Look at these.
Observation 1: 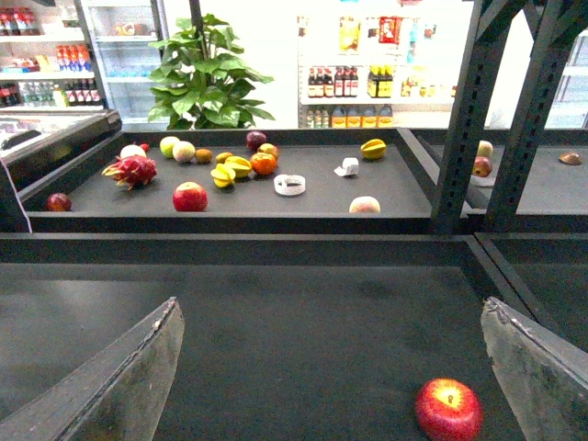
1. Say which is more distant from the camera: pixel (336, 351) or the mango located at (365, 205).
The mango located at (365, 205).
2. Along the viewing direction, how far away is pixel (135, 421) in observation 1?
~0.079 m.
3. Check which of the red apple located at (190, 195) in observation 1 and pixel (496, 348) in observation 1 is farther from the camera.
The red apple located at (190, 195) in observation 1.
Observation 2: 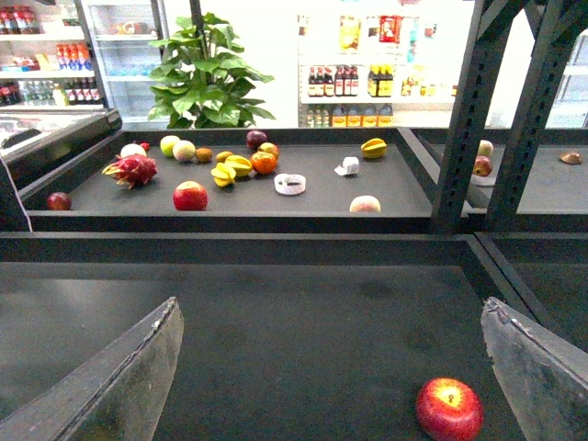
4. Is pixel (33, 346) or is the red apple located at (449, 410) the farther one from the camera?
Pixel (33, 346).
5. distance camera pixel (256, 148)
~1.451 m.
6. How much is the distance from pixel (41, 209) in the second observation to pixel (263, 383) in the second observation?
~0.877 m.
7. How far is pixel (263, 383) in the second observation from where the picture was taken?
~0.566 m.
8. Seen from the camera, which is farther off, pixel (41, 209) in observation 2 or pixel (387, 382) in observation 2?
Pixel (41, 209) in observation 2.
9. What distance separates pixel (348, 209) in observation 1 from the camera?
~1.030 m.
